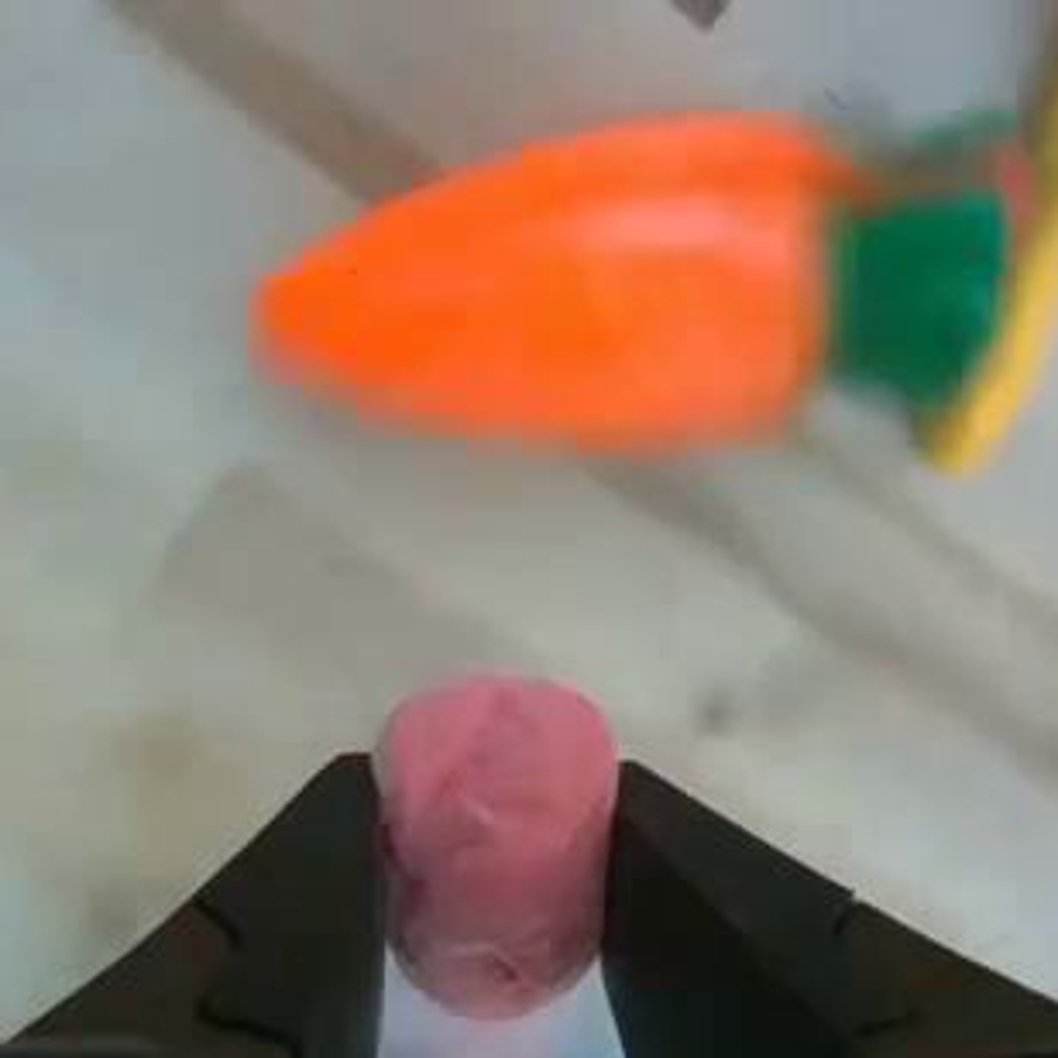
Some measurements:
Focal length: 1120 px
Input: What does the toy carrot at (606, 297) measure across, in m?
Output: 0.041
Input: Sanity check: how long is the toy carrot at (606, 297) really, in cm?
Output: 9.7
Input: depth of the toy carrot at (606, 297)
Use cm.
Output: 13.8
